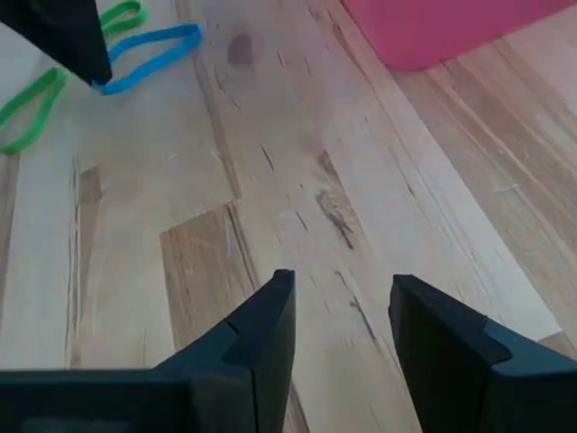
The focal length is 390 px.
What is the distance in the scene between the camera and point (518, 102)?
160 mm

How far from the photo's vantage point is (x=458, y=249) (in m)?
0.139

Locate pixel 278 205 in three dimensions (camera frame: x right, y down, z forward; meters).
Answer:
(-0.004, -0.005, 0.174)

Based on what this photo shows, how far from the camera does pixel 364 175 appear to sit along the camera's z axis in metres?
0.167

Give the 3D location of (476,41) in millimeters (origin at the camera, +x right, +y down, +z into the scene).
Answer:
(89, -83, 180)

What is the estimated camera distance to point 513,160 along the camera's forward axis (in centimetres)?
14.8

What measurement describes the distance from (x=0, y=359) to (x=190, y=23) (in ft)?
0.727

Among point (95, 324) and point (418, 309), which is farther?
point (95, 324)

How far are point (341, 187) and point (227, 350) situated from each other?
0.115m

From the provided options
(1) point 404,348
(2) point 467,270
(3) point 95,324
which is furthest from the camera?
(3) point 95,324

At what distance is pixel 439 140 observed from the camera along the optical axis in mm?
163

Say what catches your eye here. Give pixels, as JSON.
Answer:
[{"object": "green band", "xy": [21, 114]}, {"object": "blue band", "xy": [153, 54]}]

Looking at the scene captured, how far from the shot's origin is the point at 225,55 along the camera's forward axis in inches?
9.37

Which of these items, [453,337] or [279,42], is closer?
[453,337]

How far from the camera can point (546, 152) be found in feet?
0.477

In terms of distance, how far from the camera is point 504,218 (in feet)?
0.456

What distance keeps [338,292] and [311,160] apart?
2.53 inches

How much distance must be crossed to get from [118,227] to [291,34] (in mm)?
144
